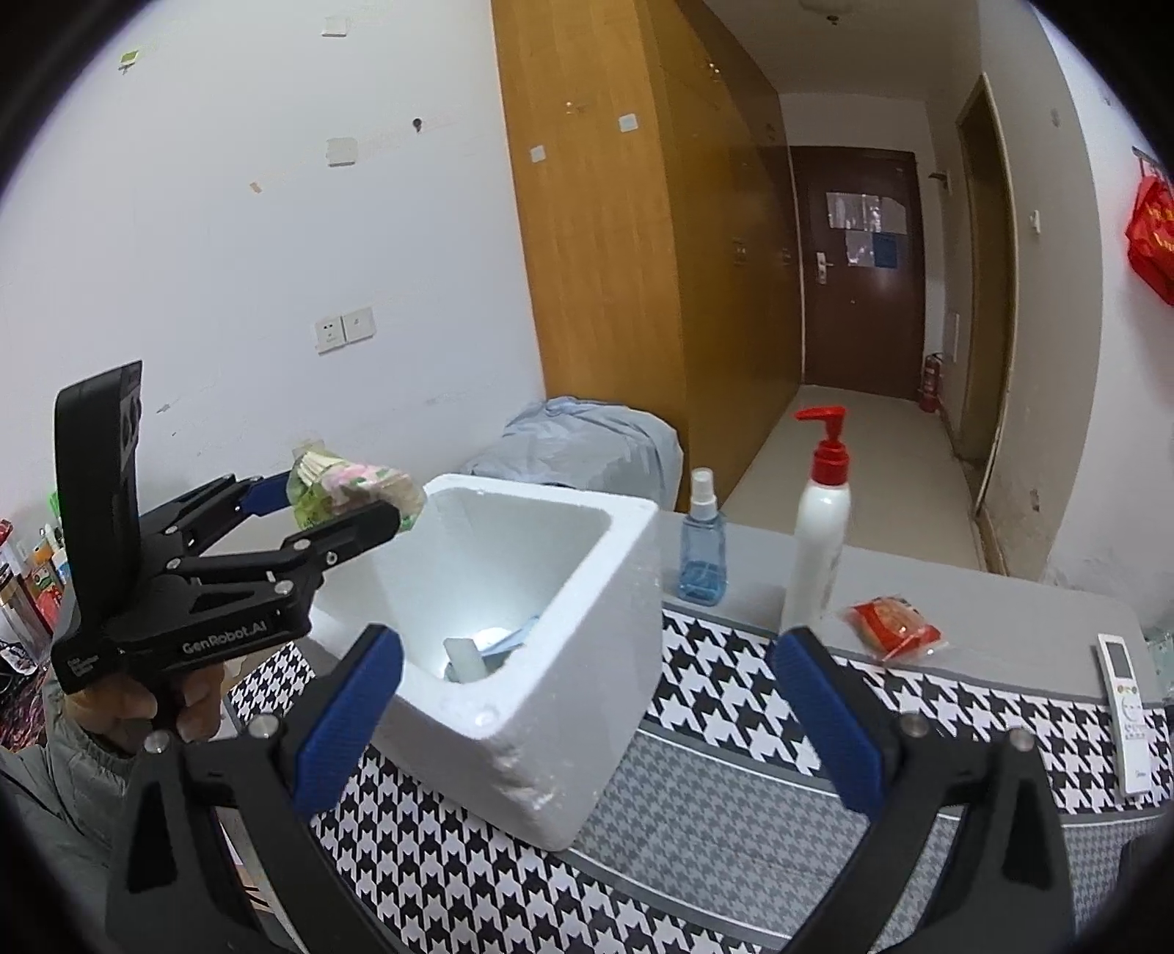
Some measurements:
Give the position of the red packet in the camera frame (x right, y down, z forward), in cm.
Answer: [25.8, 10.5, 30.6]
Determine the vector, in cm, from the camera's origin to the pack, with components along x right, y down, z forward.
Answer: [-10.0, -0.5, 17.4]
